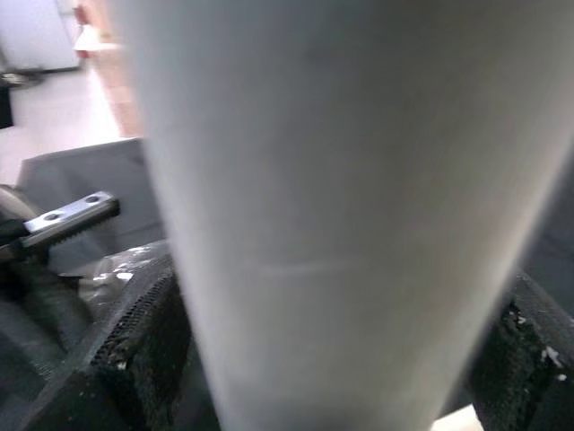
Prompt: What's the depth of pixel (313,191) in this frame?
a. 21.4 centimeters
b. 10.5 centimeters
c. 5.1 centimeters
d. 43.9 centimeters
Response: c

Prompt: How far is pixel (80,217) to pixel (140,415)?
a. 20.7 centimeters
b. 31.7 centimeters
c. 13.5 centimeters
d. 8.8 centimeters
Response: c

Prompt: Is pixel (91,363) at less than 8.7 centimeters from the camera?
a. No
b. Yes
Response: b

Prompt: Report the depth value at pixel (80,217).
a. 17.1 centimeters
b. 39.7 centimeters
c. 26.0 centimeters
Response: a

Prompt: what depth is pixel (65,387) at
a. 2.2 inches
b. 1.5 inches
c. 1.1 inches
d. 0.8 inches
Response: a

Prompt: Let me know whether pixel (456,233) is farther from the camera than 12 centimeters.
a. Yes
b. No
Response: b

